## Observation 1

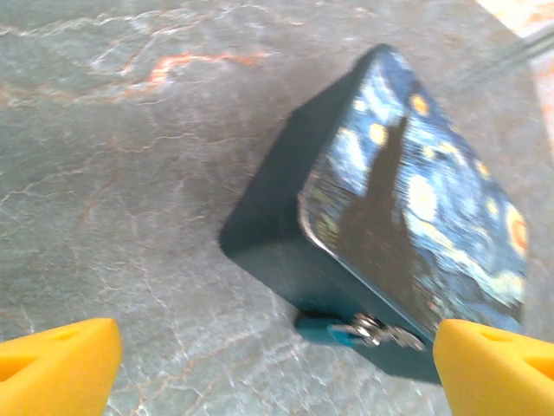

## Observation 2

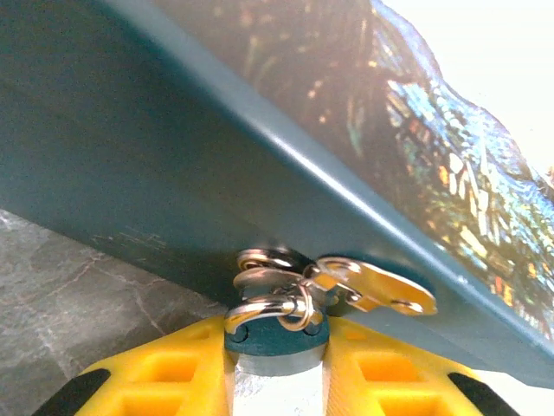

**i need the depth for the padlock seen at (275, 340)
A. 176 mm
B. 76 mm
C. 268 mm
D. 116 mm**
B. 76 mm

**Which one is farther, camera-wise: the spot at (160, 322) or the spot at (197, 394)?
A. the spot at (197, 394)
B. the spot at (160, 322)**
B. the spot at (160, 322)

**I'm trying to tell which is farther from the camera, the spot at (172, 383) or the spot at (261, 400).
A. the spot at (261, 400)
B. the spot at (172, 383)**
A. the spot at (261, 400)

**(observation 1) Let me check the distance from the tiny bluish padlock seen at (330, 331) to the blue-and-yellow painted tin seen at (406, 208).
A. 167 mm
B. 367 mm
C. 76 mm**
C. 76 mm

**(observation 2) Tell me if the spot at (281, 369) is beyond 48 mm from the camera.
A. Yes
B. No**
A. Yes

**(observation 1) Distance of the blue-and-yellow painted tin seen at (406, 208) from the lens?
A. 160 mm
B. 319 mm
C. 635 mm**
A. 160 mm

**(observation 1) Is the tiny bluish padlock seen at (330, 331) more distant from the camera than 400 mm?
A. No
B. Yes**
A. No

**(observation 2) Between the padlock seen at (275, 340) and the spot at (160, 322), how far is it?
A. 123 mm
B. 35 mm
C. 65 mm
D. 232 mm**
B. 35 mm

